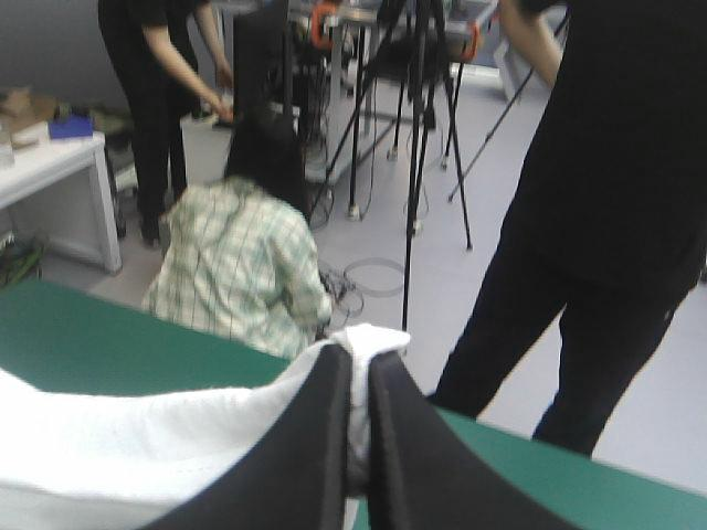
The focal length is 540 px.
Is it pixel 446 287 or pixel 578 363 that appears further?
pixel 446 287

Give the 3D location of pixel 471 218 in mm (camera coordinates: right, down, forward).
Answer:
(677, -121, 3104)

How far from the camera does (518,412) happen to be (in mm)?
1900

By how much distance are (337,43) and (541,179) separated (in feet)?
6.564

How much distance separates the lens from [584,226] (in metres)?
0.961

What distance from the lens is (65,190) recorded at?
7.691 feet

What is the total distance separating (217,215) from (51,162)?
3.711 ft

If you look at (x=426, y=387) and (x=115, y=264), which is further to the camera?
(x=115, y=264)

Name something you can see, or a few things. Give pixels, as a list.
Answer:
- T-shirt [109,446]

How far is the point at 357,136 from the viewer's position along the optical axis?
300.5cm

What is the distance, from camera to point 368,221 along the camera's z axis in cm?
299.8

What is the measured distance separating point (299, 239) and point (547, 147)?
1.744 ft

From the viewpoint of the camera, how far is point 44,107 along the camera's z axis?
7.382 ft

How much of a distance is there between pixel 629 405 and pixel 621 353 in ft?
3.241

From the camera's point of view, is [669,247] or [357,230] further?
[357,230]

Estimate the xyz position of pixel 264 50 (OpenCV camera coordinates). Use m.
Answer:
(-0.360, -0.780, 2.257)

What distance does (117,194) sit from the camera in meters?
2.598

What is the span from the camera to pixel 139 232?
108.27 inches
